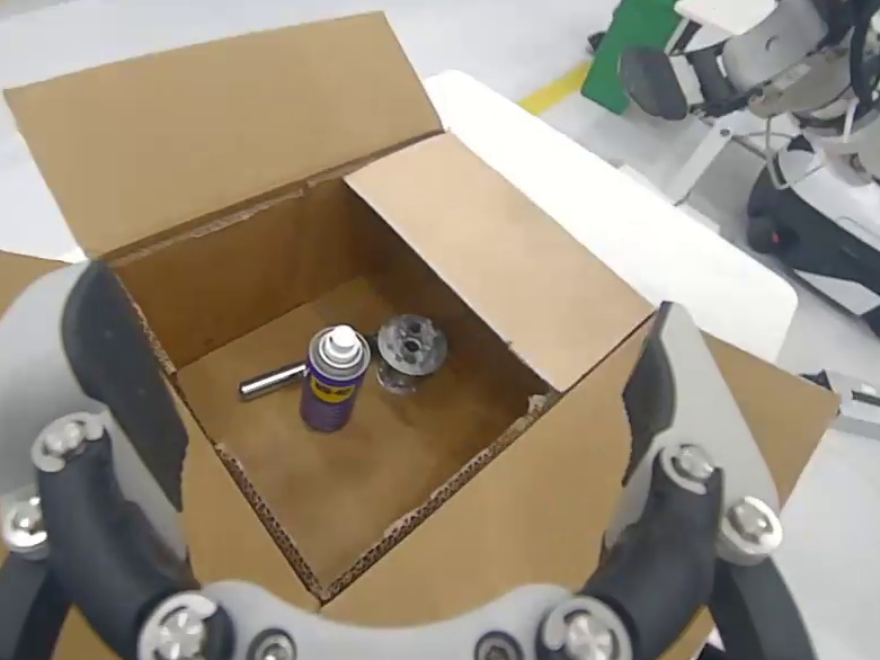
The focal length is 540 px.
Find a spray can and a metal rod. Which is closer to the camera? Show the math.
Spray can: at (336, 381), depth ≈ 37.7 cm
Metal rod: at (270, 381), depth ≈ 46.0 cm
Comparison: 37.7 < 46.0
Closer to the camera: spray can
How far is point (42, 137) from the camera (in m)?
0.328
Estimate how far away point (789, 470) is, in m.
0.277
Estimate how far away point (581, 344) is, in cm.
35.7
